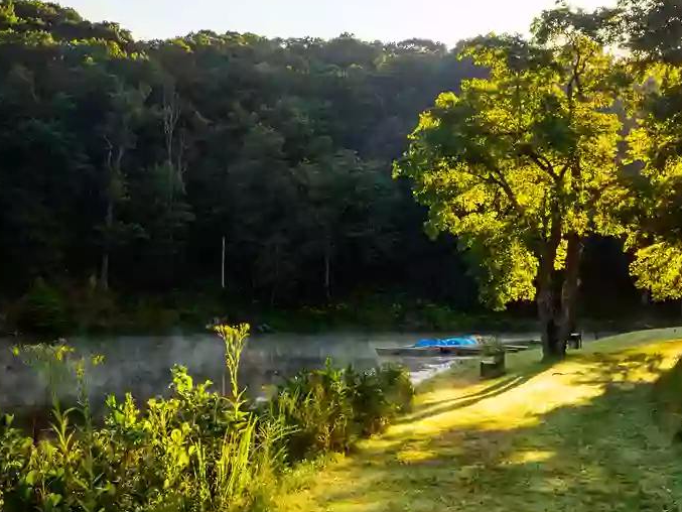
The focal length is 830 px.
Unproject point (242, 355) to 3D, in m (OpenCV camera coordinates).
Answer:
(-4.47, 4.43, 36.90)

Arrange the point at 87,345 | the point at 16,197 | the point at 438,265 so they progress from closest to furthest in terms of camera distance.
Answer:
the point at 87,345
the point at 16,197
the point at 438,265

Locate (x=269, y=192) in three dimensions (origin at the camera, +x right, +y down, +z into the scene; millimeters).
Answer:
(-5390, -4740, 61119)

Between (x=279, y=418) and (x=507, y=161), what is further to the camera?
(x=507, y=161)

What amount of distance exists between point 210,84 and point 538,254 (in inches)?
2001

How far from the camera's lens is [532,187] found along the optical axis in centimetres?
2544

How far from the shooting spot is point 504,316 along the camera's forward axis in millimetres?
57555

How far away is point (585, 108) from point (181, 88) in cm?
5097

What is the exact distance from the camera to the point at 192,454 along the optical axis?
24.0ft

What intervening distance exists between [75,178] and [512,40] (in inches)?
1545

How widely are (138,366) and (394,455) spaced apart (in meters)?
24.4

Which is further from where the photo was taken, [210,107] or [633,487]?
[210,107]

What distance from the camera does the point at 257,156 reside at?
203 feet

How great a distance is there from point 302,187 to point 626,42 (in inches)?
1587

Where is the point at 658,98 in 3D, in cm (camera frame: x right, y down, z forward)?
(723, -370, 2073)

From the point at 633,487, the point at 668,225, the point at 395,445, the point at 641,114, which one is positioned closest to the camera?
the point at 633,487

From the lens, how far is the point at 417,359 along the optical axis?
37.3 metres

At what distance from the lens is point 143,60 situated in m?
64.0

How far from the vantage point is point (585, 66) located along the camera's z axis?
24738 mm

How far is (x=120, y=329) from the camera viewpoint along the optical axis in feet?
162

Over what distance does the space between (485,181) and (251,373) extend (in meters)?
11.1

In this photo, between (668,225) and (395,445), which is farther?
(668,225)

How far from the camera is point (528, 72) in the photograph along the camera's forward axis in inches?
970
